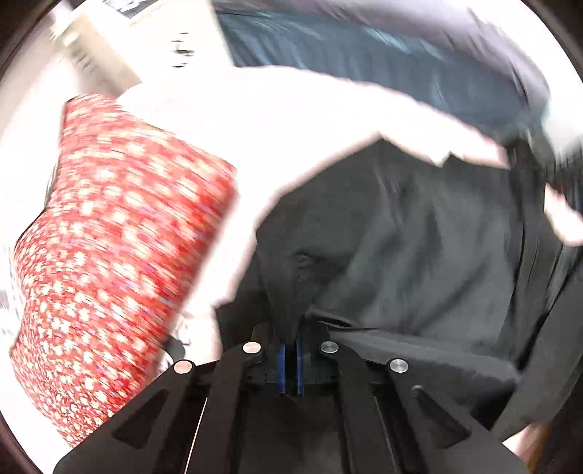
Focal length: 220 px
Prompt: Find the red floral garment and give the pixel. Answer in JSON.
Response: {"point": [117, 248]}

Prompt: Pixel (367, 115) — depth? In metres, please. Answer in JSON.
Response: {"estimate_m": 0.230}

Prompt: From where this photo was taken, how far away is pixel (342, 144)? In metres, please. Answer in JSON.
Response: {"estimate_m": 0.225}

Prompt: Give the pixel coordinates of a large black garment. Answer in JSON.
Response: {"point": [401, 233]}

